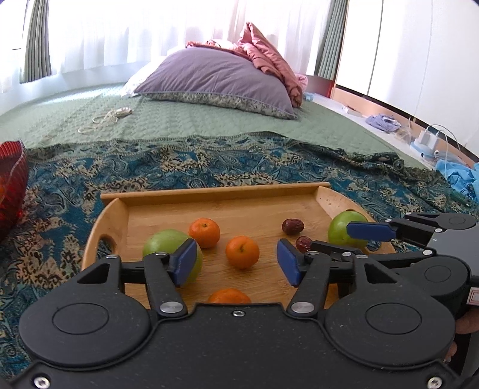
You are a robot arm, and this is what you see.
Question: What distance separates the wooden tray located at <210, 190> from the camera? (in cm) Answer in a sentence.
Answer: It's roughly 31 centimeters from the lens.

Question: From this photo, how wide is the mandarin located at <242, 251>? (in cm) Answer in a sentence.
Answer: I'd put it at 3 centimeters.

